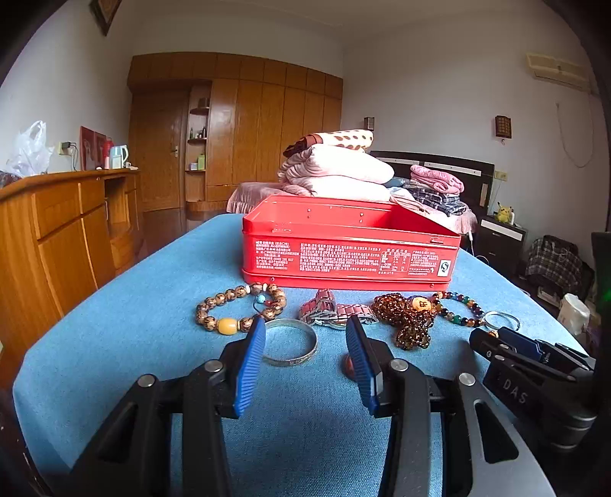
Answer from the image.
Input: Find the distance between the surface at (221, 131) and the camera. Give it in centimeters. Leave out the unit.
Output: 287.3
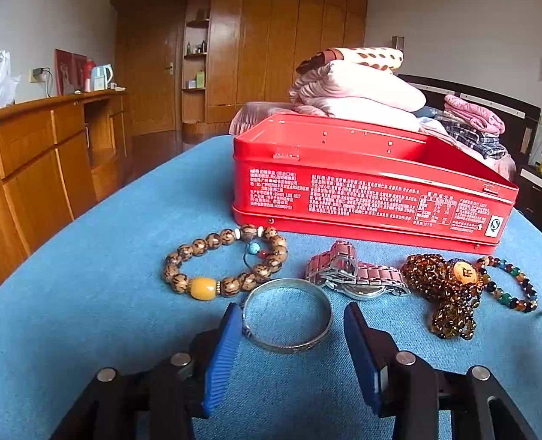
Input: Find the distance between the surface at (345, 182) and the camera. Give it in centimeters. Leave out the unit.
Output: 17.7
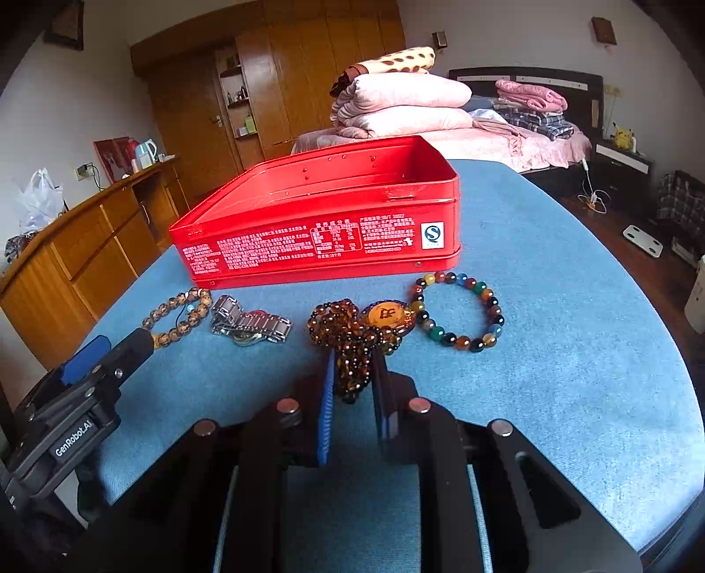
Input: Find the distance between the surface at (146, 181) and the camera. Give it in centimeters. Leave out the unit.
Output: 136.5
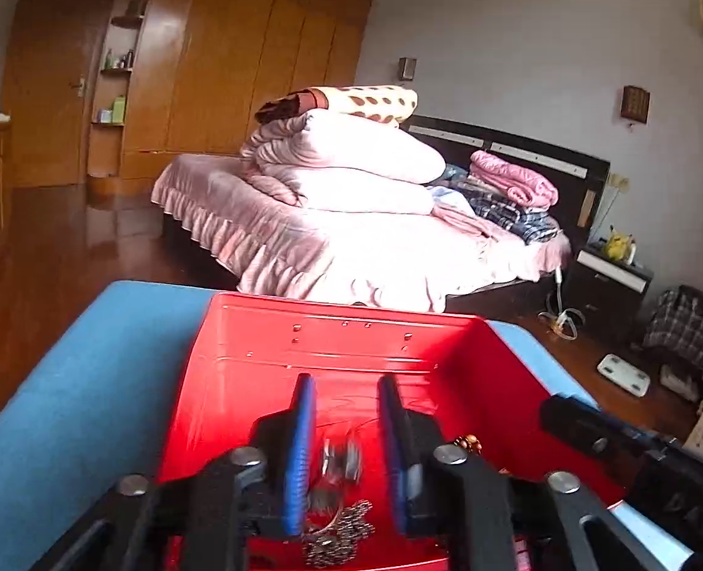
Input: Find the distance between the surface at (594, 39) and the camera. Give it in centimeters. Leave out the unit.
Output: 182.7
